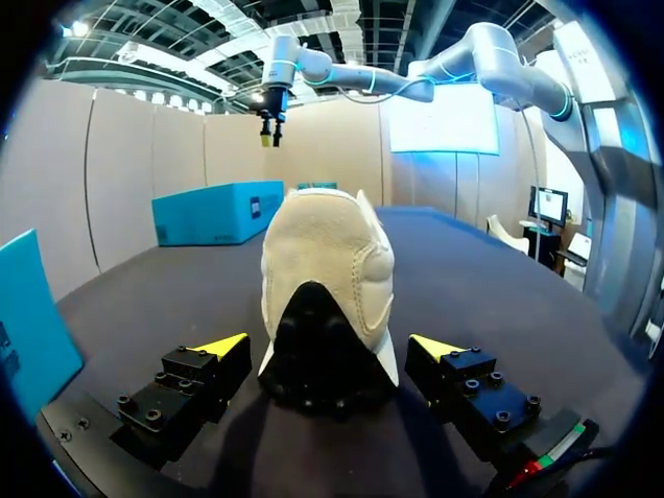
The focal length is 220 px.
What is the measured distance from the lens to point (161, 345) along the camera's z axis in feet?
0.49

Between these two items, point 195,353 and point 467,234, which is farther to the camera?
point 467,234

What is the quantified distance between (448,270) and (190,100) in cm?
625.4

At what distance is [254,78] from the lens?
4.23m

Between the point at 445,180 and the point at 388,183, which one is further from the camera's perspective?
the point at 388,183

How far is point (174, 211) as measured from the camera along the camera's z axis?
45.9 centimetres

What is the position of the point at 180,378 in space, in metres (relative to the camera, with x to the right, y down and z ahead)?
(-0.055, 0.047, 0.056)

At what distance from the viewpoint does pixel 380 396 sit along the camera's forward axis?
0.346ft

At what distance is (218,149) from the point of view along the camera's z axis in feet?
7.31

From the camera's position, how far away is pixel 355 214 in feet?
0.31

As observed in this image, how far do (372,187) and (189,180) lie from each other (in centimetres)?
204.3

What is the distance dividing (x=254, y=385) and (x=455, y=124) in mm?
2073

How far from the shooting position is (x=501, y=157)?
1631 mm

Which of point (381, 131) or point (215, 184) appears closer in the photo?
point (381, 131)

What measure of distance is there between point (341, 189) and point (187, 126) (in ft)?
6.32

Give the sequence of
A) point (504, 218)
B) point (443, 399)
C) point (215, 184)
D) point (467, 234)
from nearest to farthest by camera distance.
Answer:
point (443, 399)
point (467, 234)
point (504, 218)
point (215, 184)

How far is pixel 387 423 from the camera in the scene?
0.10 metres

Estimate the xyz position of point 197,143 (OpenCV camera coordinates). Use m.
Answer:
(-1.544, -1.232, 2.000)

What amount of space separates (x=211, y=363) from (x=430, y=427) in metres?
0.12

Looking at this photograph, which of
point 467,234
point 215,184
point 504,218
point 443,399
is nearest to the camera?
point 443,399

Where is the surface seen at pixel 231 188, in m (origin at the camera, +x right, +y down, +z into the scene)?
(-0.218, -0.132, 0.432)

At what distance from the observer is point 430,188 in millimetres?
2084

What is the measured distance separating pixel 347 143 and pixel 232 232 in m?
2.17
